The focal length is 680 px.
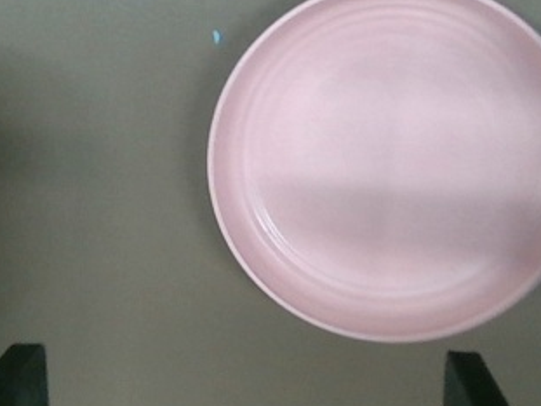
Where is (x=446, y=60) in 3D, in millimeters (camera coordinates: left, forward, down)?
(-94, 354, -77)

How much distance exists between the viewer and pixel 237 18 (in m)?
0.358

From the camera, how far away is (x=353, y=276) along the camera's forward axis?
0.398 meters

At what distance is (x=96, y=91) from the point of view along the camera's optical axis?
378 mm

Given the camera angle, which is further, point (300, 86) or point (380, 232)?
point (380, 232)

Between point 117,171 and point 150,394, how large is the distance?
0.146 metres

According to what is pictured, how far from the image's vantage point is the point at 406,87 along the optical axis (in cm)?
36.2

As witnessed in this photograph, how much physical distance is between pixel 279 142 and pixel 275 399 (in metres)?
0.165

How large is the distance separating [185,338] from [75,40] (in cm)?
18.9

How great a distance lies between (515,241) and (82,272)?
0.835ft

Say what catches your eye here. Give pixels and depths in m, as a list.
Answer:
- pink plate (400, 159): 0.376 m

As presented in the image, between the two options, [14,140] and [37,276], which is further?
[37,276]

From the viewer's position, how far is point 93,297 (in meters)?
0.420

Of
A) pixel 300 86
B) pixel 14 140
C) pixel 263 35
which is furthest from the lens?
pixel 14 140

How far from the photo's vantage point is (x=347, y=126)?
0.372 meters

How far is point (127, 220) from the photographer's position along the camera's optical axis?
402 millimetres

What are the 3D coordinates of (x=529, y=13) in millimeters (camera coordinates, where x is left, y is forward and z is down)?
(-137, 344, -100)

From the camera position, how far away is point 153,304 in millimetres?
419
